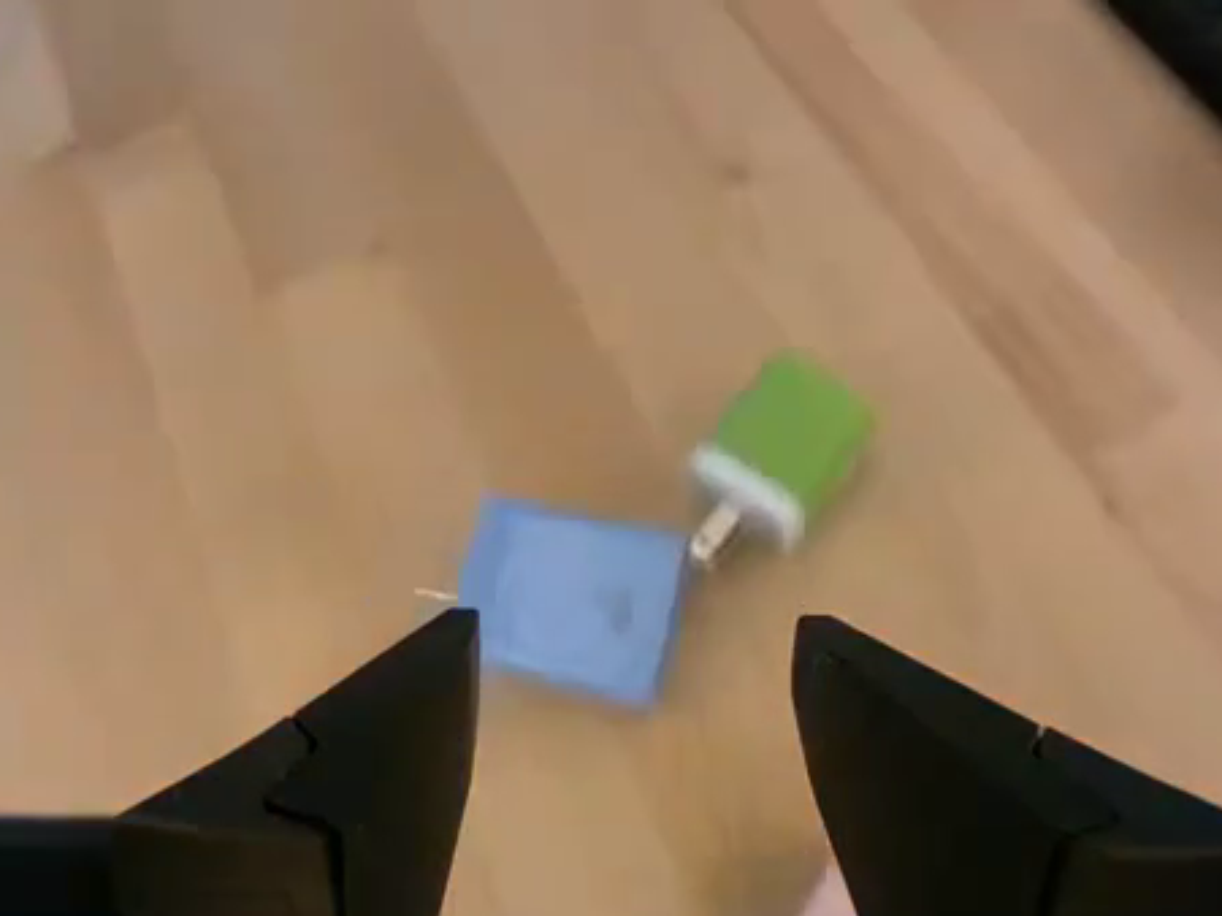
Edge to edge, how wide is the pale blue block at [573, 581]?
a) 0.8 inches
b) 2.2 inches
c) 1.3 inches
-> b
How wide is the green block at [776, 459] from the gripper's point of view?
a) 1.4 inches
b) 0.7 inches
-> a
